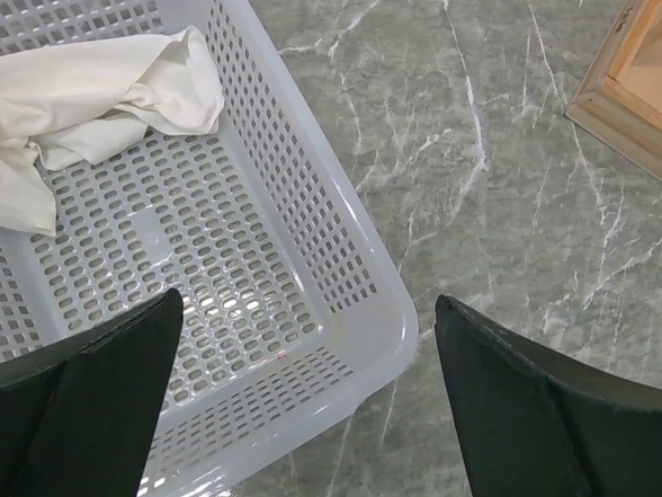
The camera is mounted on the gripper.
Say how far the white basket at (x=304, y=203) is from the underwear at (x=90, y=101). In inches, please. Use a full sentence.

The 3D distance between the white basket at (x=304, y=203) and the underwear at (x=90, y=101) comes to 7.3 inches.

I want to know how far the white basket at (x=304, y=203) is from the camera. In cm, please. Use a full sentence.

Along the camera's viewing axis, the white basket at (x=304, y=203) is 32.4 centimetres out.

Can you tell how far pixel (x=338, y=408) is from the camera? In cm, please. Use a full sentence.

The camera sees pixel (x=338, y=408) at a depth of 25.5 centimetres.

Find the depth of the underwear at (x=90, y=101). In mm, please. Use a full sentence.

The underwear at (x=90, y=101) appears at a camera distance of 337 millimetres.

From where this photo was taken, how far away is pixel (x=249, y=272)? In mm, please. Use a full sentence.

The estimated depth of pixel (x=249, y=272) from the camera is 363 millimetres.

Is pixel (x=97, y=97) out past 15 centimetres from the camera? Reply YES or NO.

YES.

